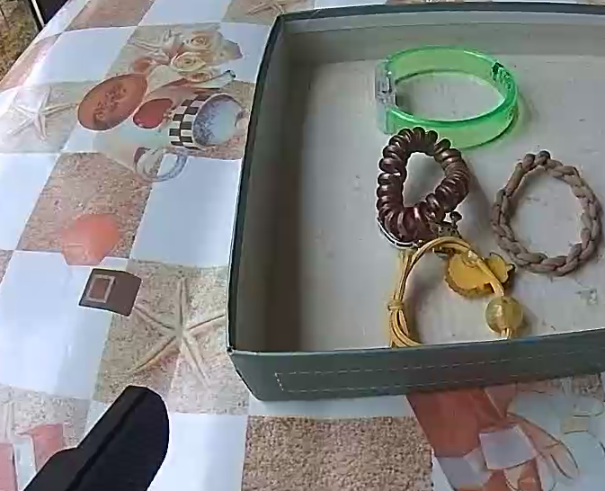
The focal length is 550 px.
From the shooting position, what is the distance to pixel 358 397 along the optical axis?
18.7 centimetres

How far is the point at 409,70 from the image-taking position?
0.288 meters

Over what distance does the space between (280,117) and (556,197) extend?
5.42 inches

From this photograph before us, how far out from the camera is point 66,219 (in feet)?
0.827

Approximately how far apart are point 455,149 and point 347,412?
0.125m

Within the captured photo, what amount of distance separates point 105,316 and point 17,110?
17.8 cm

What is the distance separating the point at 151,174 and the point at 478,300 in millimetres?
167

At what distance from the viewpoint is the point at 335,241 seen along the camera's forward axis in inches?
9.02

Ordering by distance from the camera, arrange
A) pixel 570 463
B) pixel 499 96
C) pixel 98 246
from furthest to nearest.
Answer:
pixel 499 96 > pixel 98 246 > pixel 570 463

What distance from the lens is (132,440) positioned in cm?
9.7

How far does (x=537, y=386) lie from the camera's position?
0.178 m

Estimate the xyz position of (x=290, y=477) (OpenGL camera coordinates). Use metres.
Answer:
(-0.006, -0.076, -0.173)

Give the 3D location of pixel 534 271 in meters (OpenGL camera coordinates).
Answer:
(0.089, -0.010, -0.201)

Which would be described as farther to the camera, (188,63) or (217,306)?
(188,63)

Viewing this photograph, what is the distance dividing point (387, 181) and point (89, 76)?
219mm

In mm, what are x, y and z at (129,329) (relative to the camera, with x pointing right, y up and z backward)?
(-70, -33, -215)

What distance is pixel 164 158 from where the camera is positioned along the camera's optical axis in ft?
0.901

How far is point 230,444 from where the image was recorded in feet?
0.596

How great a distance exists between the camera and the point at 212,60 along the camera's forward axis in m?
0.329

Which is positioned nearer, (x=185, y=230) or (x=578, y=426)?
(x=578, y=426)

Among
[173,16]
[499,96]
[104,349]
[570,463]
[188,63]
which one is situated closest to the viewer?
[570,463]

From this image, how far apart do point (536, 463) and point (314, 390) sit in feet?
0.255
